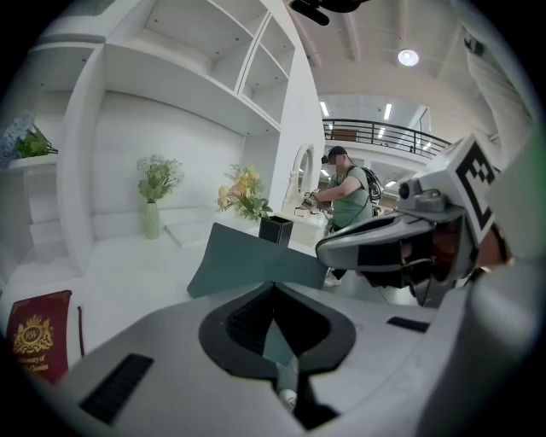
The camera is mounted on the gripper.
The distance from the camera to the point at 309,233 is 108.7cm.
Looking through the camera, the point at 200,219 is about 59.6cm away.
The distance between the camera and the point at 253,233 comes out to 59.4cm.
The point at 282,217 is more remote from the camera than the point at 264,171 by 58.2cm.
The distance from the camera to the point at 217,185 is 63.9cm.
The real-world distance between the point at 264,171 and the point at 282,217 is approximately 64.2cm.
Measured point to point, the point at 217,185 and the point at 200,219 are 19.6cm apart.
